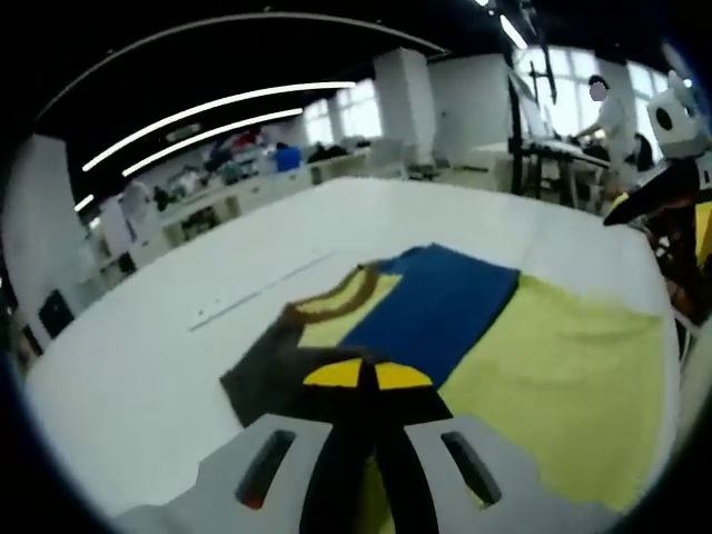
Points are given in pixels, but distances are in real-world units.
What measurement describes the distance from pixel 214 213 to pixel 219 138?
2692 mm

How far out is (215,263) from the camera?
0.481 meters

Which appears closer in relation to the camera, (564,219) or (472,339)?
(472,339)

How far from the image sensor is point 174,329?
0.283 m

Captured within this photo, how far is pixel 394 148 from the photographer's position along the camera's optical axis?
232.1 cm

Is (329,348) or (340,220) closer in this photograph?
(329,348)

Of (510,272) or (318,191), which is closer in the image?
(510,272)

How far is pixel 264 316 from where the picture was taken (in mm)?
287

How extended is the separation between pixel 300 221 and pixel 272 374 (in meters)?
0.464

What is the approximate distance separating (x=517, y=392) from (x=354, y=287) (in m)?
0.225

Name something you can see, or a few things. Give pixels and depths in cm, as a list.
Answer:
- thin pale strip (256, 292): 33.9 cm
- dark grey sleeve (273, 373): 19.8 cm

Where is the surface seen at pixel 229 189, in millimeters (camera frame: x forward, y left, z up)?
(2153, 1458, 786)

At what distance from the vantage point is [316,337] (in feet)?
0.774

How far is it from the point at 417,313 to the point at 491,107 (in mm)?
4594

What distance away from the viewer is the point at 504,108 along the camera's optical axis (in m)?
2.951

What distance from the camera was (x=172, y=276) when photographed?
0.475 m

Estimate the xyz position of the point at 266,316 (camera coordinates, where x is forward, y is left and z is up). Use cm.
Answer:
(28.6, 13.0, -7.0)

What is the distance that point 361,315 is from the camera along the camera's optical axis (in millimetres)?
255
